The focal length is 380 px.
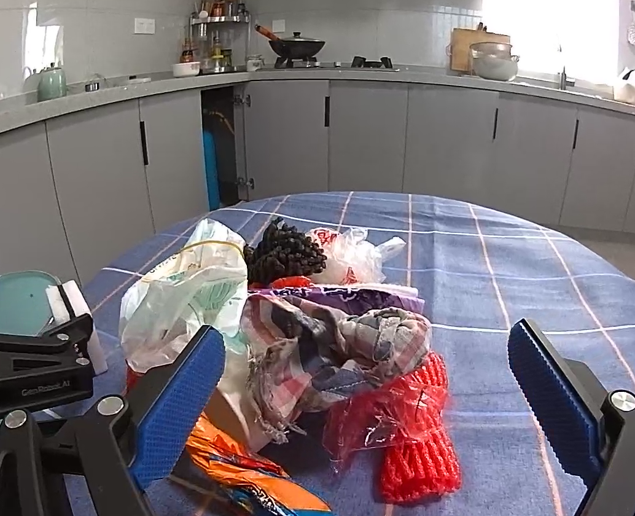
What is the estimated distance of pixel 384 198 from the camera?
0.55 metres

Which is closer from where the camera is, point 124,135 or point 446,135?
point 124,135

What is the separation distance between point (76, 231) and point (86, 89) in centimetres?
73.7

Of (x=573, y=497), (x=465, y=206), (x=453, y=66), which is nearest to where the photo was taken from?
(x=573, y=497)

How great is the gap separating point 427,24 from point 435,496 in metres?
2.36

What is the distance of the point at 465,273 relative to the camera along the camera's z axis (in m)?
0.37

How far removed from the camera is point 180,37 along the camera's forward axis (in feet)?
6.33

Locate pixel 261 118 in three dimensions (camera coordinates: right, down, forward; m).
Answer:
(-0.298, -0.708, 1.845)

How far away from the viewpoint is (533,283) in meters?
0.34

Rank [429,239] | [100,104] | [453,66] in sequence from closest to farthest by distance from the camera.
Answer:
1. [429,239]
2. [100,104]
3. [453,66]

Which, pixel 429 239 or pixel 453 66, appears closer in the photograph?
pixel 429 239

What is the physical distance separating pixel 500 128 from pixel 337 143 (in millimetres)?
806

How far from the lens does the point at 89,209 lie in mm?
968

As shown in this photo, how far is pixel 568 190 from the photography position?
159.7 centimetres

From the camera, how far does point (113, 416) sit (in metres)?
0.07

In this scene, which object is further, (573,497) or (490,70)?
(490,70)

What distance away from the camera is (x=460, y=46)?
5.972 ft

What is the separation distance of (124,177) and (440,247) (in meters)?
1.05

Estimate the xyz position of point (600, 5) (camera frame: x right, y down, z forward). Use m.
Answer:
(1.745, -1.565, 1.477)

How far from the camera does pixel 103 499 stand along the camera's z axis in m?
0.05

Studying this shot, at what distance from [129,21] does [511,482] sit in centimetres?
217.1

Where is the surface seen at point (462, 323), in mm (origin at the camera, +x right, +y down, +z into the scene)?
(122, 57, 303)

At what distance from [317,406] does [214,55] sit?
2.45 metres
